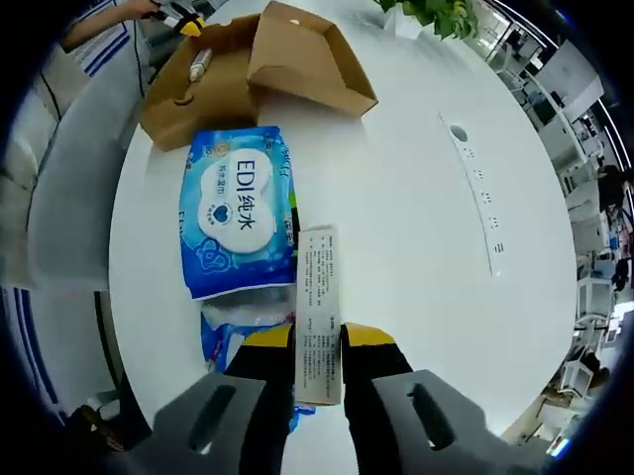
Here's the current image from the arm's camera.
the slim carton measured width	1.0 inches
sensor-to-slim carton distance	4.6 inches
